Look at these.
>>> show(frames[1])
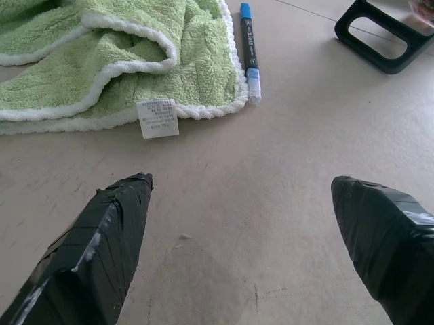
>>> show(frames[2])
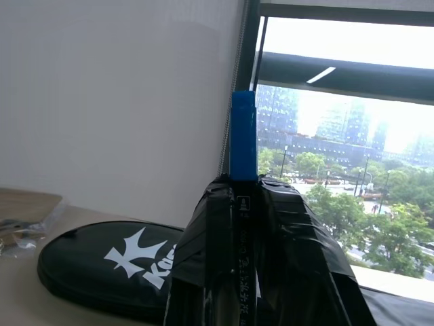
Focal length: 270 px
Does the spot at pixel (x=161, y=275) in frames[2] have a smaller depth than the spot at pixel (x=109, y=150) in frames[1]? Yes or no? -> no
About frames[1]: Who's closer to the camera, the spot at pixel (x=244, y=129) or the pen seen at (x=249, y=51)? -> the spot at pixel (x=244, y=129)
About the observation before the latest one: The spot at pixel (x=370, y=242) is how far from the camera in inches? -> 2.9 inches
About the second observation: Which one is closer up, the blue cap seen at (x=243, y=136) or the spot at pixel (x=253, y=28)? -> the blue cap seen at (x=243, y=136)
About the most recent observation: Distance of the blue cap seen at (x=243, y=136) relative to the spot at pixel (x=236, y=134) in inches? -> 0.1 inches
